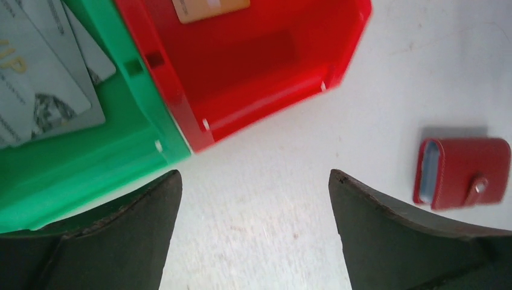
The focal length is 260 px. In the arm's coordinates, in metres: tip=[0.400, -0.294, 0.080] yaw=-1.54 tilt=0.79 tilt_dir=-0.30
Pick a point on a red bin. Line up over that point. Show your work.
Red bin: at (240, 63)
Where the gripper would land: (230, 157)
Gap right in the picture ~ 0.008 m
Gap up in the picture ~ 0.074 m
Picture right, in the arm's axes = (cos(yaw), sin(yaw)) = (cos(-1.54), sin(-1.54)) = (0.031, -1.000)
Picture up, in the arm's axes = (-sin(yaw), cos(yaw)) = (1.000, 0.031)
Move = gap right * picture right + gap up * picture up = 0.008 * (0.031, -1.000) + 0.074 * (1.000, 0.031) = (0.074, -0.006) m
Goal = tip + move = (0.400, -0.294) + (0.074, -0.006) = (0.474, -0.300) m
Distance to move = sqrt(0.074**2 + (-0.006)**2) = 0.074 m
Lined up before the move (within 0.02 m)? 0.074 >= 0.02, so no
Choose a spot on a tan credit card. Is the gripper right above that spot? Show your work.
Tan credit card: at (189, 12)
Where the gripper would land: (230, 157)
Gap right in the picture ~ -0.029 m
Gap up in the picture ~ 0.105 m
Picture right, in the arm's axes = (cos(yaw), sin(yaw)) = (cos(-1.54), sin(-1.54)) = (0.031, -1.000)
Picture up, in the arm's axes = (-sin(yaw), cos(yaw)) = (1.000, 0.031)
Move = gap right * picture right + gap up * picture up = -0.029 * (0.031, -1.000) + 0.105 * (1.000, 0.031) = (0.104, 0.032) m
Goal = tip + move = (0.400, -0.294) + (0.104, 0.032) = (0.504, -0.262) m
Distance to move = sqrt(0.104**2 + 0.032**2) = 0.109 m
Lined up (within 0.02 m)? 0.109 >= 0.02, so no
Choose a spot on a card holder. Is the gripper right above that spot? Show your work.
Card holder: at (463, 169)
Where the gripper would land: (230, 157)
Gap right in the picture ~ 0.228 m
Gap up in the picture ~ -0.021 m
Picture right, in the arm's axes = (cos(yaw), sin(yaw)) = (cos(-1.54), sin(-1.54)) = (0.031, -1.000)
Picture up, in the arm's axes = (-sin(yaw), cos(yaw)) = (1.000, 0.031)
Move = gap right * picture right + gap up * picture up = 0.228 * (0.031, -1.000) + (-0.021) * (1.000, 0.031) = (-0.014, -0.229) m
Goal = tip + move = (0.400, -0.294) + (-0.014, -0.229) = (0.386, -0.523) m
Distance to move = sqrt((-0.014)**2 + (-0.229)**2) = 0.229 m
Lined up (within 0.02 m)? 0.229 >= 0.02, so no
